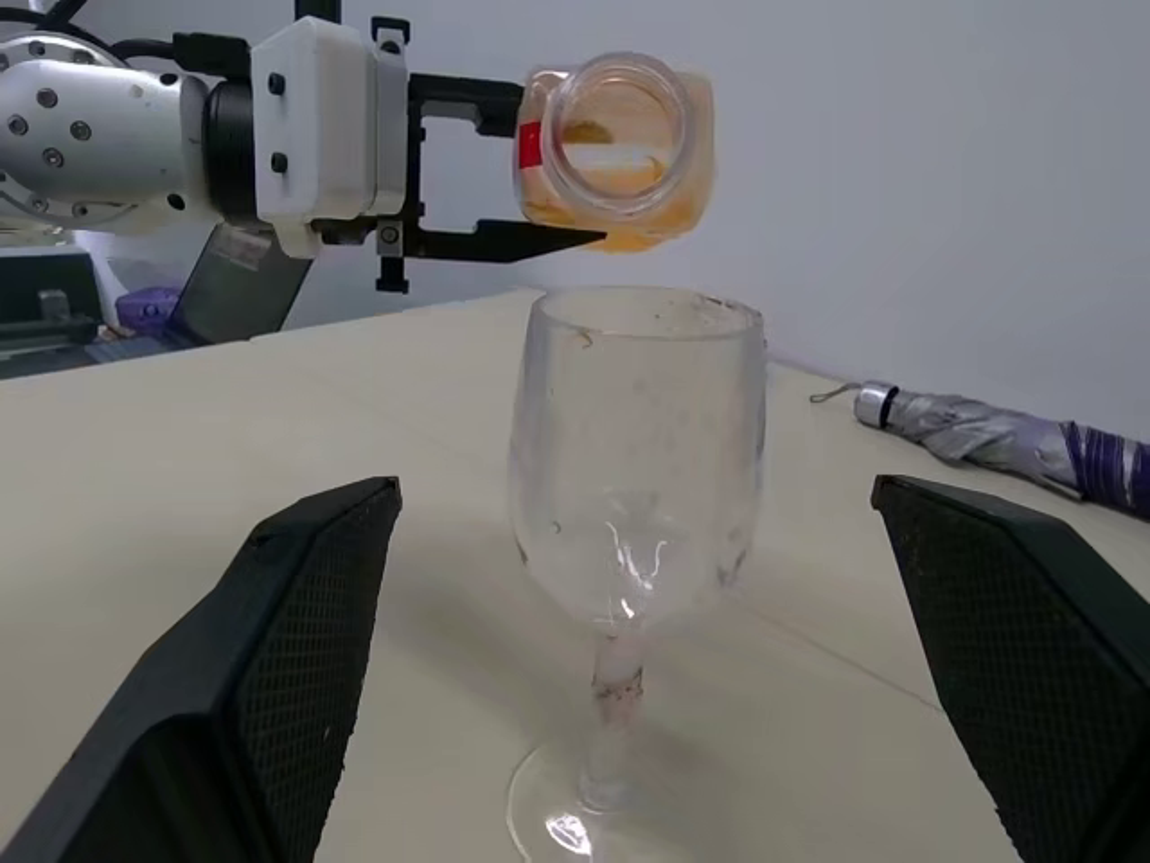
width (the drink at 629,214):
6 cm.
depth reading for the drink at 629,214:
22 cm.
